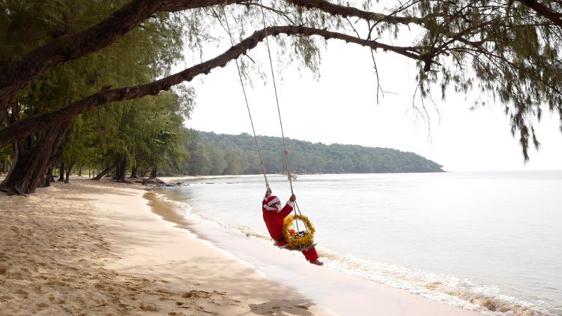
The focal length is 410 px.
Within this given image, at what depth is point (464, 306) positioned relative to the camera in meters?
5.85

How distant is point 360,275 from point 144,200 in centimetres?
1562

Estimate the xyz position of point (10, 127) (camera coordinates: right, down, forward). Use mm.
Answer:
(-3005, -341, 4555)

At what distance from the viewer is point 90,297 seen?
3.90 m

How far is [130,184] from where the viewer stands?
120 ft

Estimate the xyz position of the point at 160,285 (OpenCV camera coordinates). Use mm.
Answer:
(-1440, 1525, 4914)

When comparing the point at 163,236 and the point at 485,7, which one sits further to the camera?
the point at 163,236

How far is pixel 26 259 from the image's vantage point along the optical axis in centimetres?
514

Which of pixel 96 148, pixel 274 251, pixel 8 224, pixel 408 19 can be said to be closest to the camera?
pixel 408 19

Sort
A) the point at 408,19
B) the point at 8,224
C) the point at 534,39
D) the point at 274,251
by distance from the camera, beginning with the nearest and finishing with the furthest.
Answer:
the point at 534,39, the point at 408,19, the point at 8,224, the point at 274,251

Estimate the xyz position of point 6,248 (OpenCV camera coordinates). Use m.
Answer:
(-3.74, 1.24, 5.60)

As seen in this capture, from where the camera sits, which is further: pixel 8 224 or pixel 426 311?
pixel 8 224

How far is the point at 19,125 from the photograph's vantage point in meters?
4.59

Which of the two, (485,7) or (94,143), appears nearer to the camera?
(485,7)

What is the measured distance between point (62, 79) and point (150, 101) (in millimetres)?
7553

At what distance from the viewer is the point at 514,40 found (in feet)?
14.6

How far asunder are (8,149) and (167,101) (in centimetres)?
753

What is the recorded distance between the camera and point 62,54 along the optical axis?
15.1ft

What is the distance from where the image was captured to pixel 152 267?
600cm

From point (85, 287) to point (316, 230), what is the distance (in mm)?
10599

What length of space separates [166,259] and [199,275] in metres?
1.04

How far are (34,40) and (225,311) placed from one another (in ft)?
14.6

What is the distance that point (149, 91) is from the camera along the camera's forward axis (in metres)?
5.10
